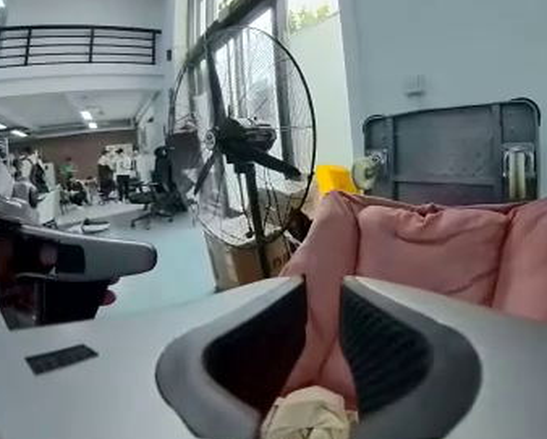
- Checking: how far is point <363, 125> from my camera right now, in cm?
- The camera is 98.3cm from point <363, 125>.
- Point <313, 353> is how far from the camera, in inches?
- About 24.8in from the camera.
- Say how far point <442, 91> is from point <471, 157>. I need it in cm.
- Looks like 38.2cm.
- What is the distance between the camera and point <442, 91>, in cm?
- 79.4cm.
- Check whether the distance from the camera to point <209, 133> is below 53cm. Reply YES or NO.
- NO
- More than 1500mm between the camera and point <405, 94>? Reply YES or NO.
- NO
